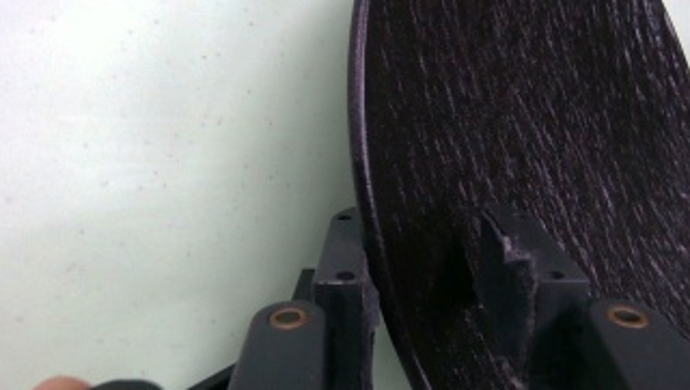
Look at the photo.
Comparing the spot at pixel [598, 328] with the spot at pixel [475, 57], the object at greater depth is the spot at pixel [475, 57].
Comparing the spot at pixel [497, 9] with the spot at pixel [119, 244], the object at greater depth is the spot at pixel [497, 9].
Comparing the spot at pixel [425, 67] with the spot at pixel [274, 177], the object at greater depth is the spot at pixel [274, 177].
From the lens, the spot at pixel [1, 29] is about 11.4 centimetres away.
